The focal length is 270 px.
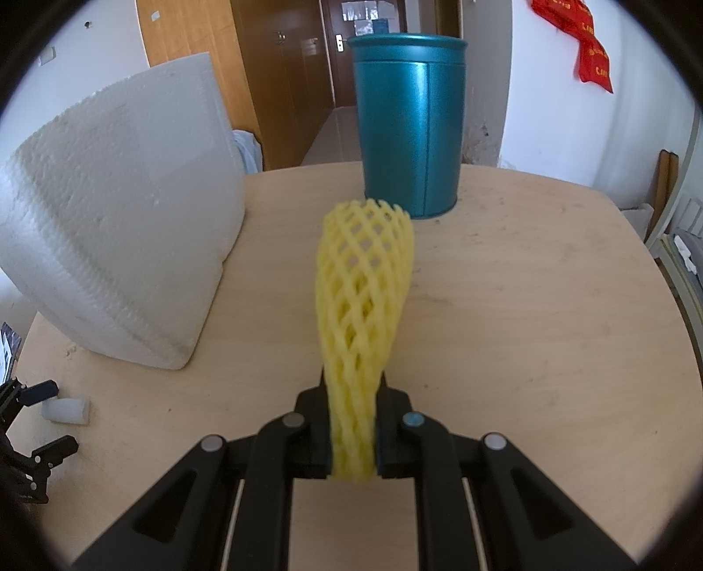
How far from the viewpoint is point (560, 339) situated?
0.131 m

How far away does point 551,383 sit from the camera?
11.7 centimetres

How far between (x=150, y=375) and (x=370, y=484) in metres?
0.159

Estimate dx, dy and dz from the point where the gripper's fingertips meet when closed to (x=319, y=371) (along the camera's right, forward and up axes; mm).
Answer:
(-19, 11, -2)

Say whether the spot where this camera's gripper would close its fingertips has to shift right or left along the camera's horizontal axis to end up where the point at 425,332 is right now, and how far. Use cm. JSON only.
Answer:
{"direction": "right", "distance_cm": 4.0}

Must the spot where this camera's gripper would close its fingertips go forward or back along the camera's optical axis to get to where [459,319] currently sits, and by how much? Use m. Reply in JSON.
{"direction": "forward", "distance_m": 0.020}

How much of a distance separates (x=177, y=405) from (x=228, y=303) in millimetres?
79

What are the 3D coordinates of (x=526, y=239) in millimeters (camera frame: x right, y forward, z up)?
(143, 185, 49)

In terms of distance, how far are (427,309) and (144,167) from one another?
181mm

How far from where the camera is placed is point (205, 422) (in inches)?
4.93

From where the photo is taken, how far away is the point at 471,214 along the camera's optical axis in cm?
20.7

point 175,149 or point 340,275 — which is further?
point 175,149

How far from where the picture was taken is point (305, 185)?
25.6 cm

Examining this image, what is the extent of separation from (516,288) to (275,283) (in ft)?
0.540

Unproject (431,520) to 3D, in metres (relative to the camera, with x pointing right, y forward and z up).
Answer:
(0.016, 0.040, -0.046)

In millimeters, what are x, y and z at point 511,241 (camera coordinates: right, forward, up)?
(127, 184, 46)

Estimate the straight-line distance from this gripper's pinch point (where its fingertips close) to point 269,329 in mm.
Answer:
62

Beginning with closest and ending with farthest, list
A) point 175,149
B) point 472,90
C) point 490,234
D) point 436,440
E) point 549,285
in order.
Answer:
1. point 436,440
2. point 175,149
3. point 549,285
4. point 490,234
5. point 472,90

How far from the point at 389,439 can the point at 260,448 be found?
3.7 cm

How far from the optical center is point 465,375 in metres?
0.129

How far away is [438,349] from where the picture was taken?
14.0cm

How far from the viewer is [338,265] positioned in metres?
0.095

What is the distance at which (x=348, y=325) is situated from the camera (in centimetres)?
8.5

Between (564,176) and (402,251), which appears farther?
(564,176)

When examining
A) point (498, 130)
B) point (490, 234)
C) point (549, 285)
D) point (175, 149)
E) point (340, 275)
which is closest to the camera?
point (340, 275)

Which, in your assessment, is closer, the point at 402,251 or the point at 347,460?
the point at 347,460

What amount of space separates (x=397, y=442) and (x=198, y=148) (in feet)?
0.652
